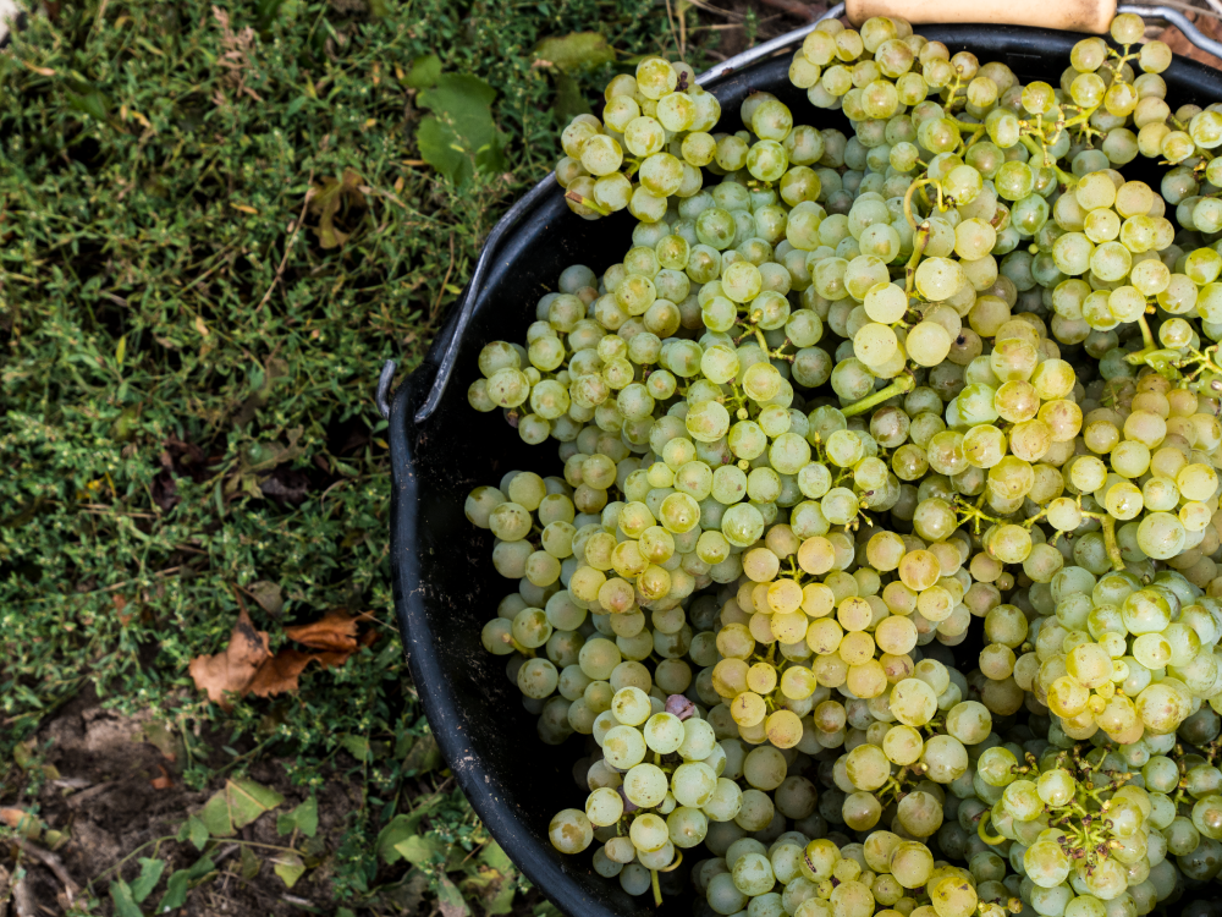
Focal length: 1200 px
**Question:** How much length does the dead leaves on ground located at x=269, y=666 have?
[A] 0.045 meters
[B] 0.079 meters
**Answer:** B

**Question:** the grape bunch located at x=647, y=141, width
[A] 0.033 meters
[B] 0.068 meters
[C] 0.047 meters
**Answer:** C

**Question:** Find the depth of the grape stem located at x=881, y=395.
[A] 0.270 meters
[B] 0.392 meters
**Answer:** B

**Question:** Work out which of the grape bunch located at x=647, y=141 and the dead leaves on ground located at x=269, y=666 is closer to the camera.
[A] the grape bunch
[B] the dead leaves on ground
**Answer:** A

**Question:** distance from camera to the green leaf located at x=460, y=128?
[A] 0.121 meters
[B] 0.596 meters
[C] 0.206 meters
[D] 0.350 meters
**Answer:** B

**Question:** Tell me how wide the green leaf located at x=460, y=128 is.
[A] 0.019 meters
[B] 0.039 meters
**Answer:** B

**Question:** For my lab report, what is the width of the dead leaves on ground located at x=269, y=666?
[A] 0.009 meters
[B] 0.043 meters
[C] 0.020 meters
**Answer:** B

